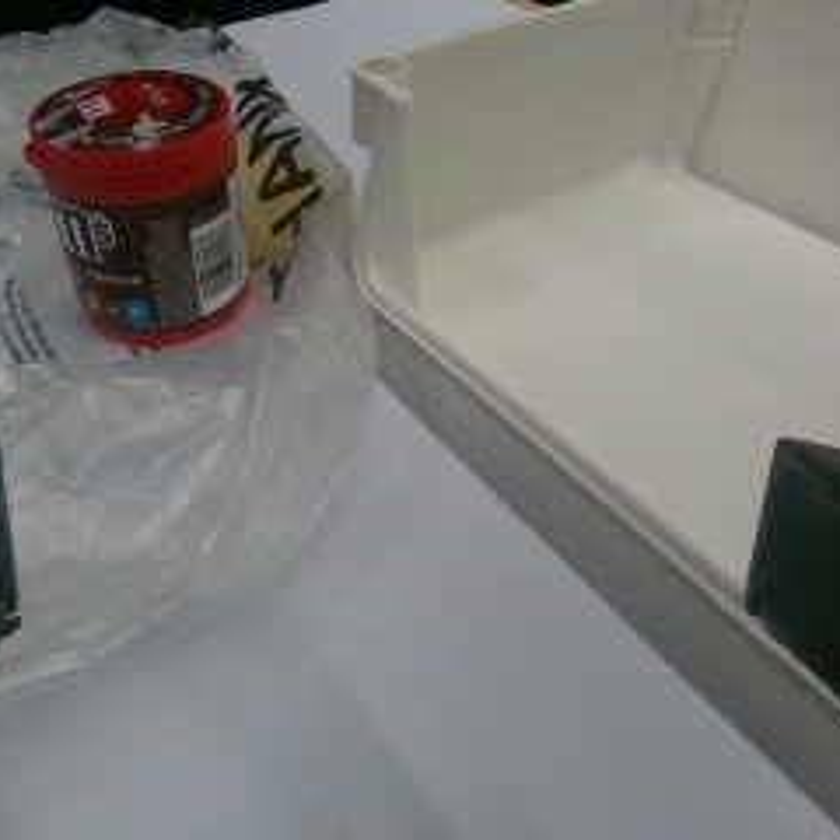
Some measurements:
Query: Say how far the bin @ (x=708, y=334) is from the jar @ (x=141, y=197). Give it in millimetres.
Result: 198
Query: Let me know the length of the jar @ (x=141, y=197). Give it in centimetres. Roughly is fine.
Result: 9
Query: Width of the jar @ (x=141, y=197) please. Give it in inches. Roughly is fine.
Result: 2
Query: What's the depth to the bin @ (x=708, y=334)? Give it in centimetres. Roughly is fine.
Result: 27
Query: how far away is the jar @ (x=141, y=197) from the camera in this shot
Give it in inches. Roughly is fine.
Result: 9
